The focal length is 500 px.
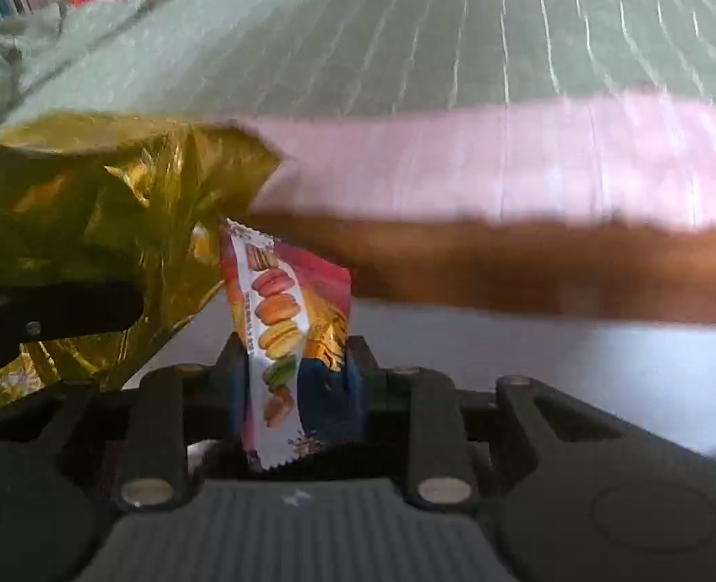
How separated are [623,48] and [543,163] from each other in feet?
0.409

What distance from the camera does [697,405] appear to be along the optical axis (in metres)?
0.308

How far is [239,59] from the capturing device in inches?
13.23

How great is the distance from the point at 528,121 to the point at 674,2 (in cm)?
21.8

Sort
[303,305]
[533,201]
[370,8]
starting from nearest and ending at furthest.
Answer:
[303,305]
[533,201]
[370,8]

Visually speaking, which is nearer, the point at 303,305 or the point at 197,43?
the point at 303,305

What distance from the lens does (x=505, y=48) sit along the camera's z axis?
0.895ft

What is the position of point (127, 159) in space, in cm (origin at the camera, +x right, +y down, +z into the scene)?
(-6.4, -3.6, 12.9)

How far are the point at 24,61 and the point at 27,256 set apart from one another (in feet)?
1.555

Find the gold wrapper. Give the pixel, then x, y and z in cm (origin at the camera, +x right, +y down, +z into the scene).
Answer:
[98,225], at (-7.7, -1.8, 13.7)

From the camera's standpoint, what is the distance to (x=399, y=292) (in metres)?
0.239

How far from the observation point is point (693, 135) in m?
0.193

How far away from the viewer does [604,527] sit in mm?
52

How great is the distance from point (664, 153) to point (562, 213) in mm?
64

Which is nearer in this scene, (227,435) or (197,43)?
(227,435)

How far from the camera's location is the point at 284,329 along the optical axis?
117 mm

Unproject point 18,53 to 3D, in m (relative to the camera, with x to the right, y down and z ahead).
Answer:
(-0.382, -0.260, 0.436)

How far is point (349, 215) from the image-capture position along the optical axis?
0.215 meters

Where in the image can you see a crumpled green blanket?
(9, 61)
